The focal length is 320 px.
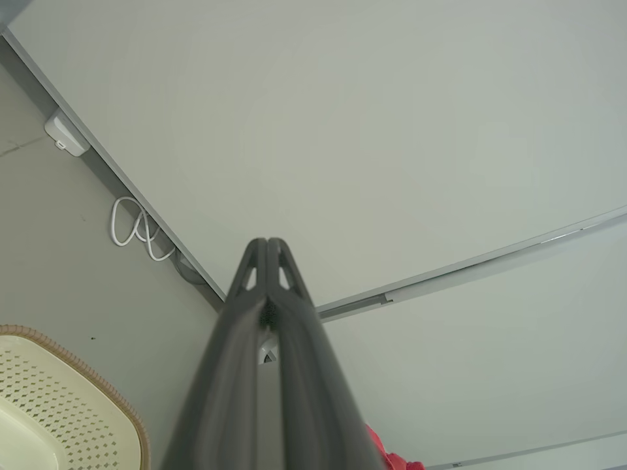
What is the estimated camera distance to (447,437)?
1392 millimetres

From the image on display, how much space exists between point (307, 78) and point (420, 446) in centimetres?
154.7

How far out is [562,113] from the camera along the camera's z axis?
672 mm

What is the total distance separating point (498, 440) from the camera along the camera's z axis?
1.408 meters

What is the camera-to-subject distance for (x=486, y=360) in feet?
3.624

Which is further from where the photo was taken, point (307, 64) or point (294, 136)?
point (294, 136)

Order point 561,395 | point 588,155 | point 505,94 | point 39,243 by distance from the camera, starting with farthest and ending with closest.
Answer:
point 561,395
point 588,155
point 505,94
point 39,243

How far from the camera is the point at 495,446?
1.440 metres

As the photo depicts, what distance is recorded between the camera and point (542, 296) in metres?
0.947

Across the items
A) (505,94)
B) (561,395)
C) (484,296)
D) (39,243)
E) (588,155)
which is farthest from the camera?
(561,395)

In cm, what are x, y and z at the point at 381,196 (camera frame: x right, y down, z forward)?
(15.7, -9.0, 75.8)

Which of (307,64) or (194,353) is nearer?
(307,64)

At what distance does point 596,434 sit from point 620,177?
124.4 cm

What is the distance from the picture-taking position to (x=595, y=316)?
996 millimetres

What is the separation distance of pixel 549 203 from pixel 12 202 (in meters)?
1.120

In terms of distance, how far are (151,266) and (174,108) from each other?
1.310ft

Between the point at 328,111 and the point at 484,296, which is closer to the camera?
the point at 328,111

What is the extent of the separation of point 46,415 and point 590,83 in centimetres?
109.5

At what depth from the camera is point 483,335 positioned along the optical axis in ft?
3.399

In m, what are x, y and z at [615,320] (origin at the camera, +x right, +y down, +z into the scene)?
(0.892, 0.254, 1.009)

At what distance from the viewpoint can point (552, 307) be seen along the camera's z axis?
970 millimetres

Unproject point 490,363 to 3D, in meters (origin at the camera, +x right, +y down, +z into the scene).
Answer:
(0.582, 0.426, 1.116)

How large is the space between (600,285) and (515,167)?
0.486 m
